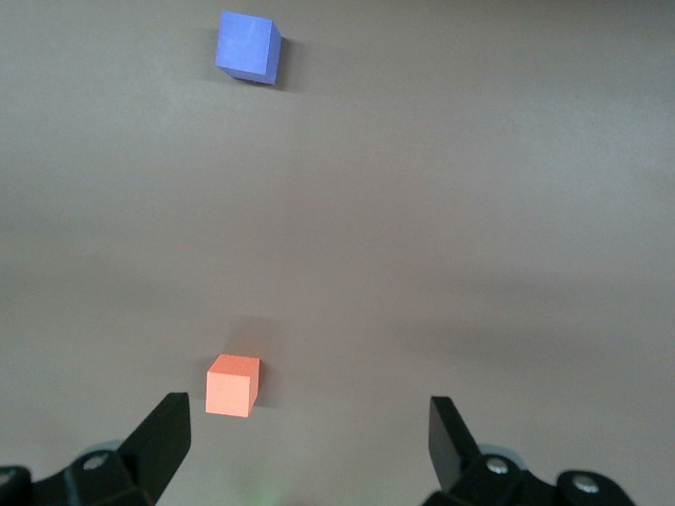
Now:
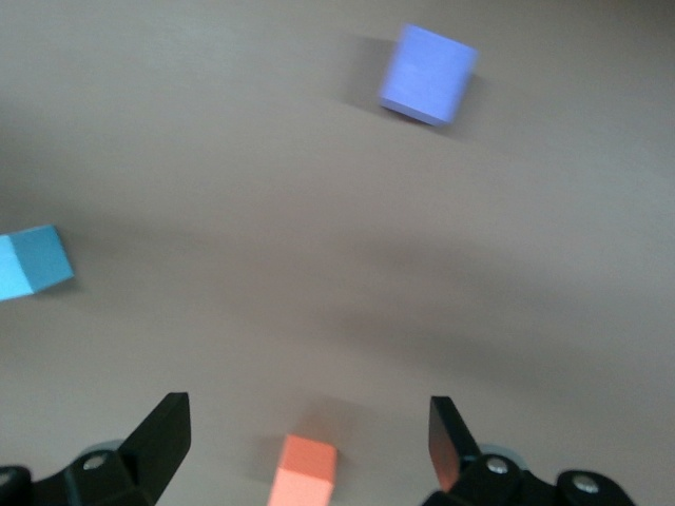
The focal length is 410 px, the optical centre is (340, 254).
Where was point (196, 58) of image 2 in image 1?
[93, 67]
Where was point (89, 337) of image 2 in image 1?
[52, 299]
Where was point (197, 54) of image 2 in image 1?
[93, 63]
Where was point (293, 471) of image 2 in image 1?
[220, 375]
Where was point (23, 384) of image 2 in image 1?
[8, 347]
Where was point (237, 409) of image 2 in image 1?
[176, 339]
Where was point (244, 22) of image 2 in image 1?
[121, 34]
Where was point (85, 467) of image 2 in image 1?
on the gripper
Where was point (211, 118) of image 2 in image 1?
[112, 109]
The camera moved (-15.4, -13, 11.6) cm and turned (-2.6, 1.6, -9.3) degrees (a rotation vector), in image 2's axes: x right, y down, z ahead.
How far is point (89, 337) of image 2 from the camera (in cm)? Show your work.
In image 1: (52, 299)
Lens distortion: small
Without the rotation = (52, 299) rotated by (2.6, -1.6, 9.3) degrees = (33, 232)
Shift in y = 232 − 337 = -105 px
Pixels from centre = 232 − 254 = -22 px
Depth = (focal length × move down − pixels from centre × move ahead) / shift = (410 × (-13) − (-22) × 11.6) / (-105) = (-5330 − (-255.2)) / (-105) = -5074.8 / (-105) = 48.3 cm
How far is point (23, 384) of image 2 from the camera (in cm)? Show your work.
In image 1: (8, 347)
Lens distortion: small
Without the rotation = (8, 347) rotated by (2.6, -1.6, 9.3) degrees = (-19, 273)
Shift in y = 273 − 384 = -111 px
Pixels from centre = 273 − 254 = 19 px
Depth = (focal length × move down − pixels from centre × move ahead) / shift = (410 × (-13) − 19 × 11.6) / (-111) = (-5330 − 220.4) / (-111) = -5550.4 / (-111) = 50.0 cm
